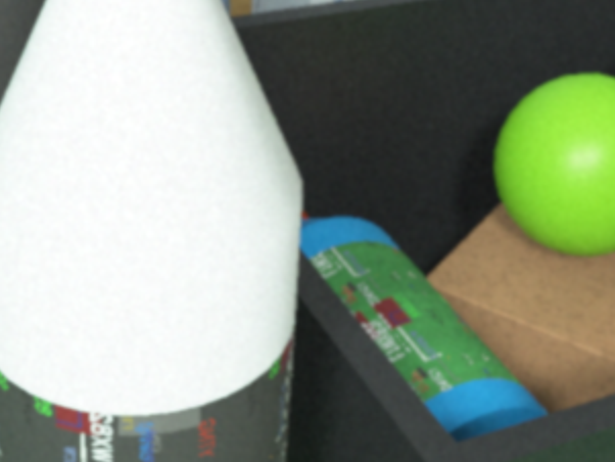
Q: Please report the distance between the lens and pixel column 605, row 248. I need it in millimetres. Use a full sentence.
A: Judging by eye, pixel column 605, row 248 is 527 millimeters from the camera.
Q: the depth at pixel column 524, row 434? I need it in millimetres. Use a full sentence.
A: Measured from the camera, pixel column 524, row 434 is 345 millimeters away.
Q: what is distance between pixel column 211, row 182 and pixel column 27, row 207
I need it in millimetres. Use a full sentence.
A: A string stretched from pixel column 211, row 182 to pixel column 27, row 207 would measure 39 millimeters.
Q: Estimate the distance from the camera to pixel column 211, row 182. I need it in millimetres. Use a full sentence.
A: The distance from the camera to pixel column 211, row 182 is 281 millimeters.
Q: Range to pixel column 27, row 207? I need it in millimetres. Use a full sentence.
A: Pixel column 27, row 207 appears at a camera distance of 281 millimeters.
Q: What's the depth to pixel column 217, row 9? I need it in millimetres. Use a full sentence.
A: The picture puts pixel column 217, row 9 at a depth of 282 millimeters.
Q: the depth at pixel column 595, row 356? I need it in millimetres. Use a full sentence.
A: Pixel column 595, row 356 lies at roughly 501 millimeters from the camera.
Q: How far off is pixel column 158, row 5 from whoever took this picture? I need it in millimetres. Use a full sentence.
A: Judging by eye, pixel column 158, row 5 is 269 millimeters from the camera.
